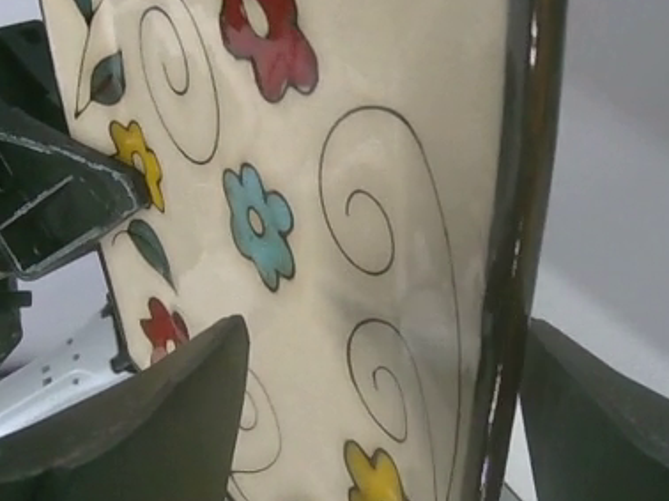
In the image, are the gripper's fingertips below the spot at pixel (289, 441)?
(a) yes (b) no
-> b
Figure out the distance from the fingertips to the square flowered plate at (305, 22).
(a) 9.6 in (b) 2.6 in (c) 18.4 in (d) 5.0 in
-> b
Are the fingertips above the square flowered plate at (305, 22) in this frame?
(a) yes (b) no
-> b
